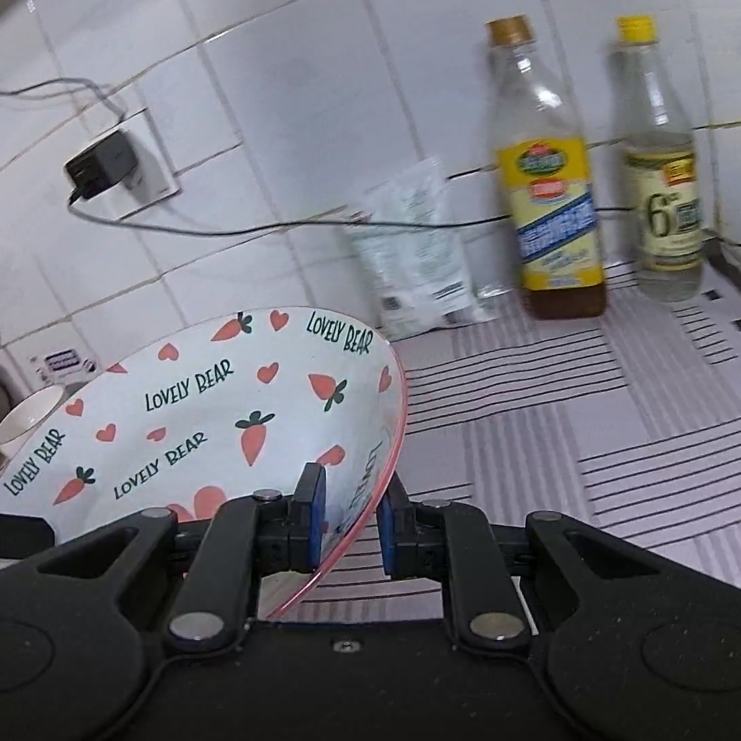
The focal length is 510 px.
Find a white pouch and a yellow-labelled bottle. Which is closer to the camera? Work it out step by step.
White pouch: at (415, 247), depth ~ 42.9 cm
Yellow-labelled bottle: at (550, 193), depth ~ 35.9 cm
Comparison: 35.9 < 42.9
Closer: yellow-labelled bottle
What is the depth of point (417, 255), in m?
0.43
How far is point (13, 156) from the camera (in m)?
0.45
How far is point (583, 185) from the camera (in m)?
0.35
